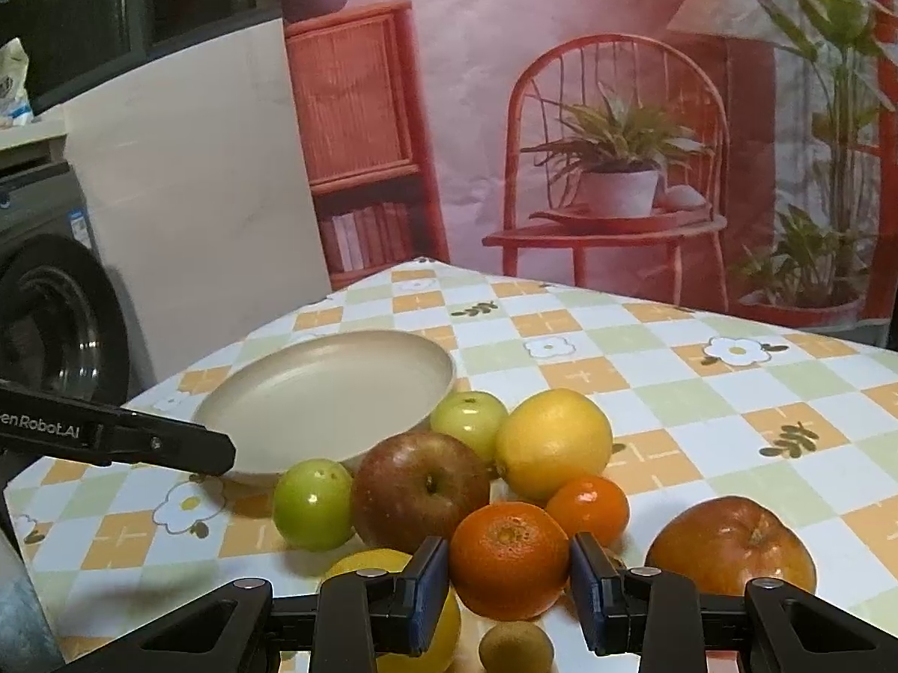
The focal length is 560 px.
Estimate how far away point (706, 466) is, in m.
0.310
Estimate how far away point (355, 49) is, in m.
0.723
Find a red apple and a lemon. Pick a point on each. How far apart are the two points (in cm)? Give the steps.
Red apple: pixel (420, 482), depth ≈ 24.2 cm
Lemon: pixel (557, 435), depth ≈ 27.4 cm
Gap in the image plane ≈ 6.6 cm
Depth gap = 27.4 - 24.2 = 3.2 cm
Distance = √(gap in the image plane² + depth gap²) = √(6.6² + 3.2²) = 7.3 cm
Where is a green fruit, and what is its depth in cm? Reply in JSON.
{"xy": [311, 499], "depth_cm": 25.8}
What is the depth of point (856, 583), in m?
0.218
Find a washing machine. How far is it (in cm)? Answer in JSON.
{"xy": [41, 263], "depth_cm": 80.5}
